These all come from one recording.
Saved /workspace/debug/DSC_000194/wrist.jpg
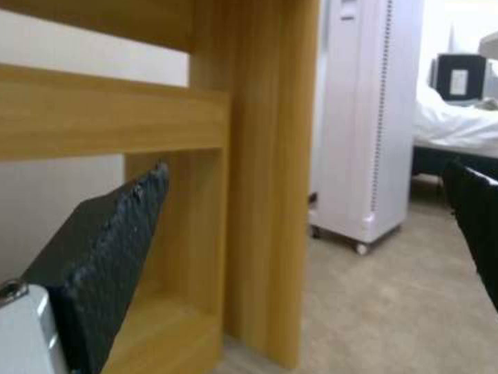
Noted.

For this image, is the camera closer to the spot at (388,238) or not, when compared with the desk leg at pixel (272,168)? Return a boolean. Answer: False
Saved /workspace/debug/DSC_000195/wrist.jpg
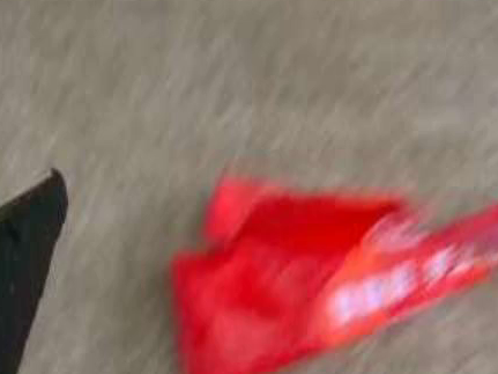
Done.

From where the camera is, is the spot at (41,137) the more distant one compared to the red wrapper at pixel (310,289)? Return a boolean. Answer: True
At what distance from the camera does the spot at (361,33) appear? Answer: Approx. 14.3 inches.
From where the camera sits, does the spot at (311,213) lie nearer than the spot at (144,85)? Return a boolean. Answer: True
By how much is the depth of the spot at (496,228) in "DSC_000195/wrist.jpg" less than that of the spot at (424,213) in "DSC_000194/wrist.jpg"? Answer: 74.5 inches.
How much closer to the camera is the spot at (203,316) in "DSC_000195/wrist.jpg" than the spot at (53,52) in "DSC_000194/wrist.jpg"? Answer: 27.3 inches.
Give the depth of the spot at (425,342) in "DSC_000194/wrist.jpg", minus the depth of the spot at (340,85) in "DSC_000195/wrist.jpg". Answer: 22.0 inches.
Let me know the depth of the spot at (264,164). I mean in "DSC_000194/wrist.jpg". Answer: Approx. 30.7 inches.
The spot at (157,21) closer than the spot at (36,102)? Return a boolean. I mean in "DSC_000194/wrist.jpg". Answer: False
